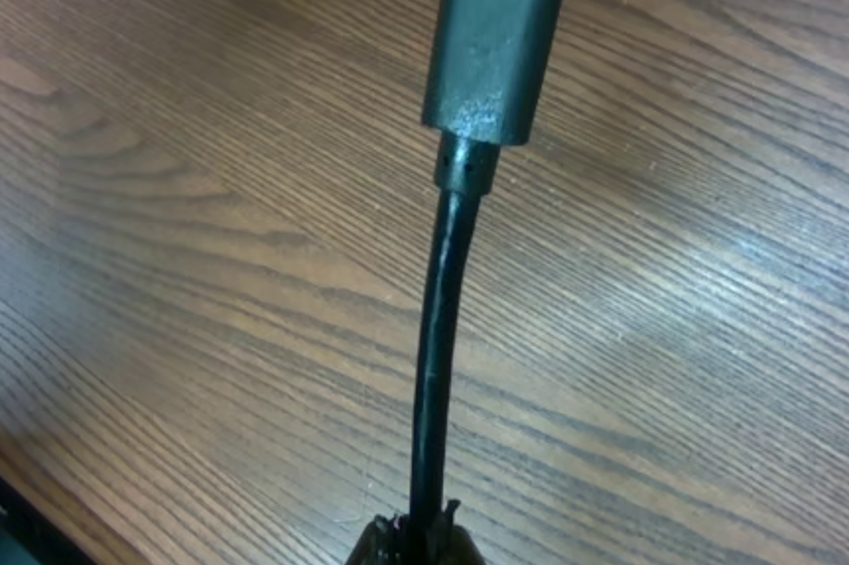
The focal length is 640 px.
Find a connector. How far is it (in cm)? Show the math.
Location: (499, 52)
Opposite edges: (433, 40), (545, 61)
Size in pixels = √((545 − 433)² + (61 − 40)²) = 114 px
True size ≈ 1.3 cm
Distance = focal length × true size / size in pixels = 640 × 1.3 / 114 = 7.3 cm
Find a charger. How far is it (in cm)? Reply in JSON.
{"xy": [436, 327], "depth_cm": 8.4}
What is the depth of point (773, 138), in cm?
24.3
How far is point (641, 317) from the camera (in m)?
0.25
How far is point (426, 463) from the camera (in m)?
0.09
